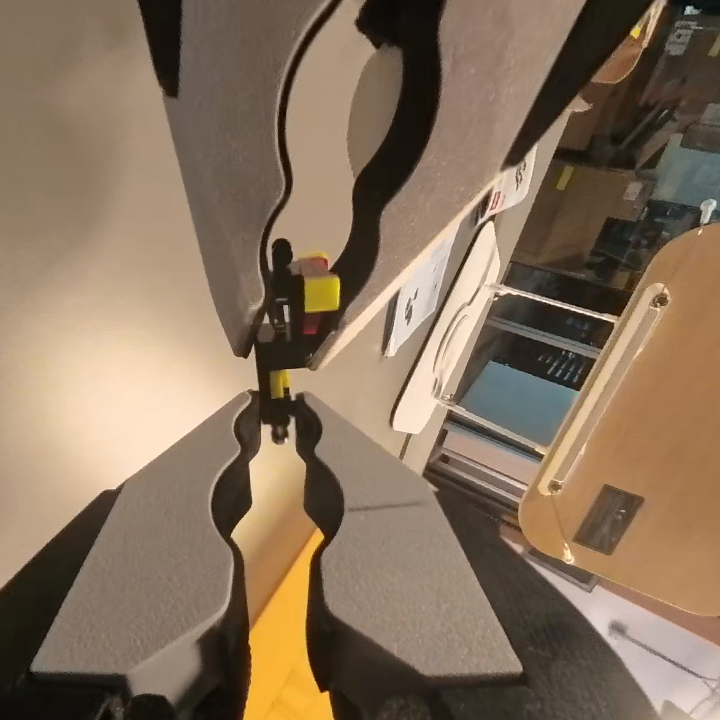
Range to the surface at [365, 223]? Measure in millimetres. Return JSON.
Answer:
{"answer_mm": 120}
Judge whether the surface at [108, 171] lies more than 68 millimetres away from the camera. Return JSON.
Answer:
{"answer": true}
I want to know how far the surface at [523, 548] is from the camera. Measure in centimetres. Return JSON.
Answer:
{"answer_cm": 289.6}
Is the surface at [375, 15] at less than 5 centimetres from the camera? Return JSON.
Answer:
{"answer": false}
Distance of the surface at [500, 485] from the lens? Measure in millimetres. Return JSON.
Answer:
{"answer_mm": 4664}
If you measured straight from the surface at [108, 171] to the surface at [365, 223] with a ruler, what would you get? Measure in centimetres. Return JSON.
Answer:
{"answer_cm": 8.9}
